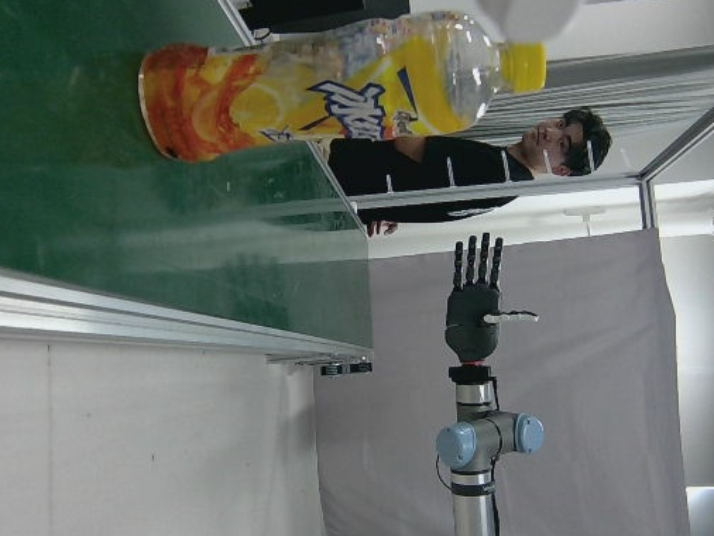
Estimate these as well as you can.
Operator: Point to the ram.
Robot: not in the image
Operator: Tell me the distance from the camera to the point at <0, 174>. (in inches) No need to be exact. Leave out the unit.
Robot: 9
